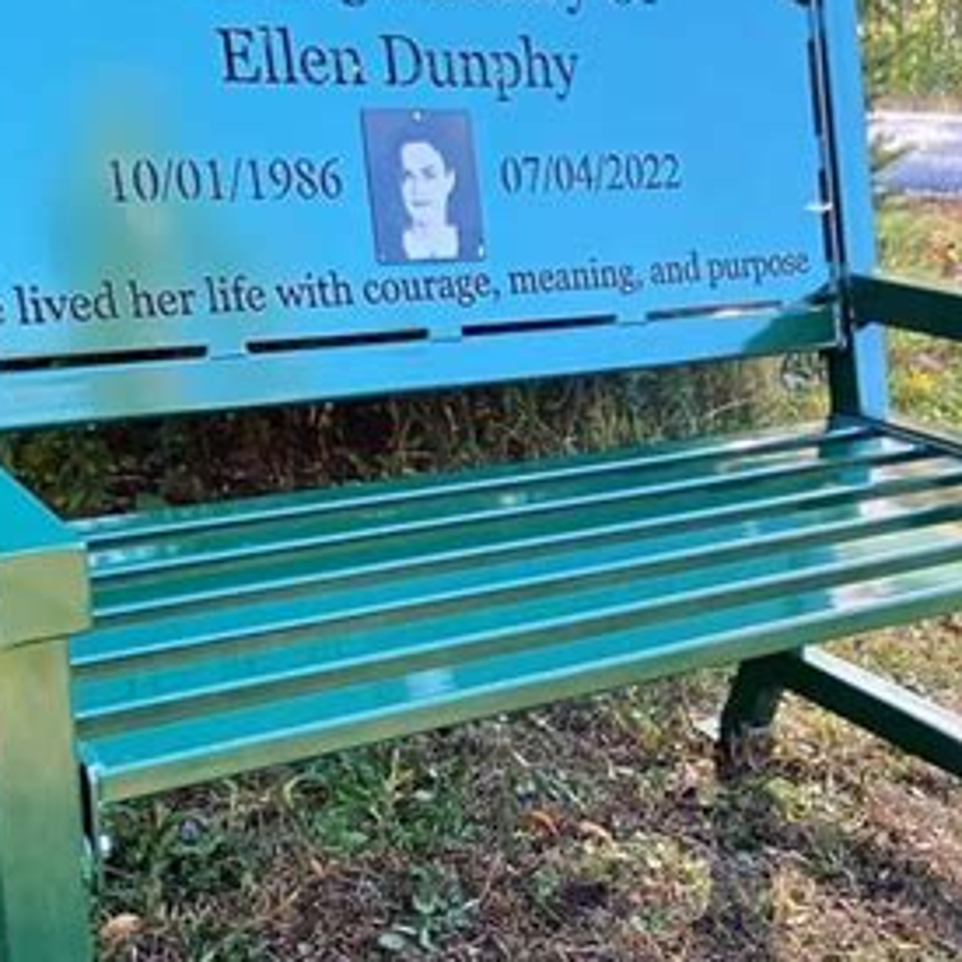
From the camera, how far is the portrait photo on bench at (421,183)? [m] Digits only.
2.31
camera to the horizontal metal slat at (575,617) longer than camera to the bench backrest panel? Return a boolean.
False
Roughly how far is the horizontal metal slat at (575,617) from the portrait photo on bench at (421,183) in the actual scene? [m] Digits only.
0.66
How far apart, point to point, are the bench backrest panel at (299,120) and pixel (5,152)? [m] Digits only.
0.31
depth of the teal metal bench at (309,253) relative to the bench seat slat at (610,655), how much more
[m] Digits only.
0.41
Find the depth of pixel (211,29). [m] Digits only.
2.16
